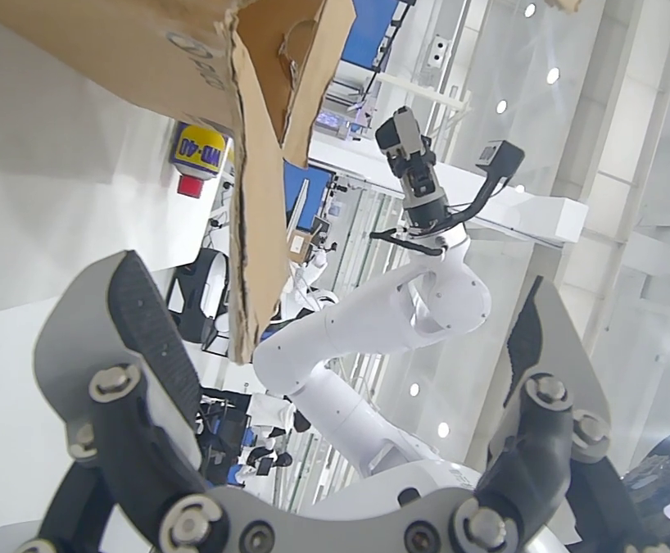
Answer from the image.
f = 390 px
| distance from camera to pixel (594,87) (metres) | 5.10 |
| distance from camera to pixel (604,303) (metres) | 5.15 |
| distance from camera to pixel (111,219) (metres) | 0.44 |
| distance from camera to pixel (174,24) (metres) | 0.14 |
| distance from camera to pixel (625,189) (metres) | 4.93 |
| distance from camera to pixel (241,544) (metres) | 0.06 |
